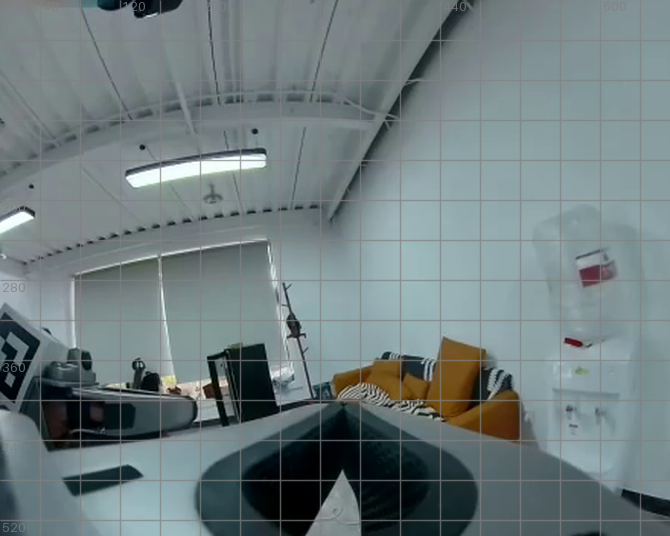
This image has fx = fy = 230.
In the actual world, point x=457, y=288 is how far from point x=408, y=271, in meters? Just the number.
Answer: 0.56
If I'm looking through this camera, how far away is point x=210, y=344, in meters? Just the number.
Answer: 2.96
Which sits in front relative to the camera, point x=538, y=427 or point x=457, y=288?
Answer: point x=538, y=427
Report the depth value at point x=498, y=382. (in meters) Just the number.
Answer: 1.02
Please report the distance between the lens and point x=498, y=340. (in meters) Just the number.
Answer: 1.09
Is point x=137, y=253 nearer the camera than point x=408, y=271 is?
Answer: no
